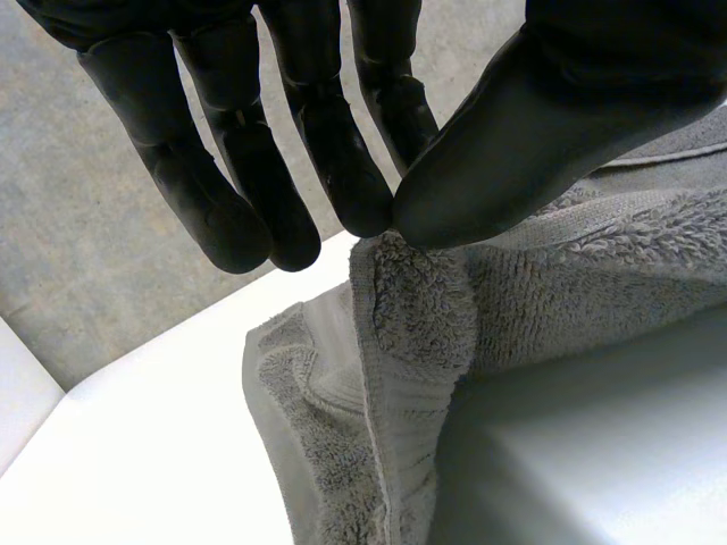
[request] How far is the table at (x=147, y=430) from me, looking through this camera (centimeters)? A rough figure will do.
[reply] about 40 centimeters
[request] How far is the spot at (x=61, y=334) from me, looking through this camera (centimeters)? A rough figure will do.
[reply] about 67 centimeters
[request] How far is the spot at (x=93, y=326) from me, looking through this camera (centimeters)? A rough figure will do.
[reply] about 69 centimeters
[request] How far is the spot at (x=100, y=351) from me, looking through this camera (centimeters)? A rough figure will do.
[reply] about 70 centimeters
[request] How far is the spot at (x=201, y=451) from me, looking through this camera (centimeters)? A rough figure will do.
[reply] about 33 centimeters
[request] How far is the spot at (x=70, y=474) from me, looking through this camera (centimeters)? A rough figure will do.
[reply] about 40 centimeters
